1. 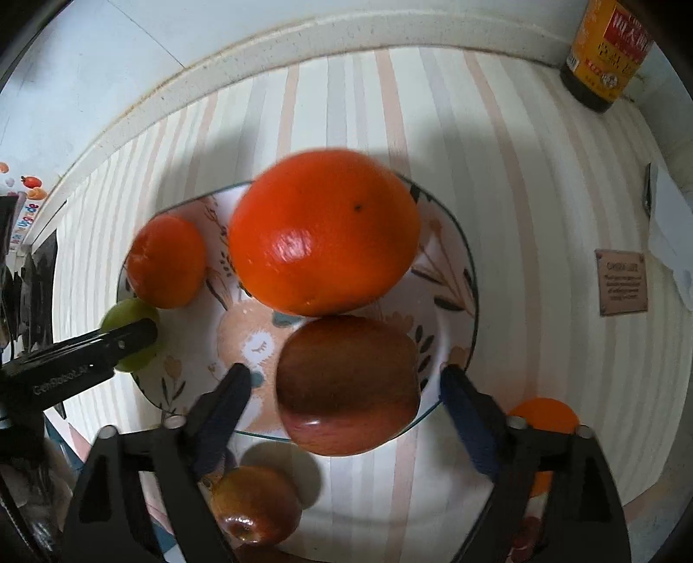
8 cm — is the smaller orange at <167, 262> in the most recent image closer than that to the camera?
No.

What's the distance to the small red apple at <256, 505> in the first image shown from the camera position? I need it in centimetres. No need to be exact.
Approximately 12 cm.

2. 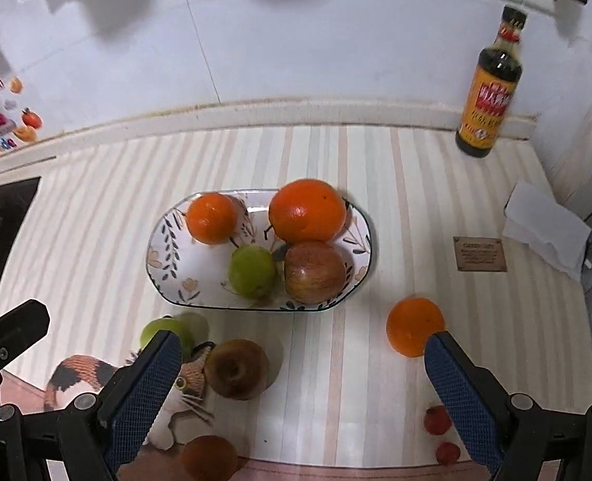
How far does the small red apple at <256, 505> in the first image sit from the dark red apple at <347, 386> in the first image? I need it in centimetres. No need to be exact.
Around 11 cm.

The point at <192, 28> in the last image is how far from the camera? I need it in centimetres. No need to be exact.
The point at <192, 28> in the last image sits about 36 cm away.

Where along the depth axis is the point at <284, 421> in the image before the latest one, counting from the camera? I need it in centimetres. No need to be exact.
10 cm, roughly.

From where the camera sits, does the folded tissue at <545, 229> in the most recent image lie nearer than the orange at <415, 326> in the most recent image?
No.

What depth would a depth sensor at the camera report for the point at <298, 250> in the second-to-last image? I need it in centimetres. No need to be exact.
Maybe 9 cm.

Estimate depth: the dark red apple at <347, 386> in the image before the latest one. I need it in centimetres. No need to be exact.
9 cm.

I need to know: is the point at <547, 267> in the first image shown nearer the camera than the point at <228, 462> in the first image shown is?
Yes.

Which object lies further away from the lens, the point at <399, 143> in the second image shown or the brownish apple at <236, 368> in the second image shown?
The more distant is the point at <399, 143> in the second image shown.

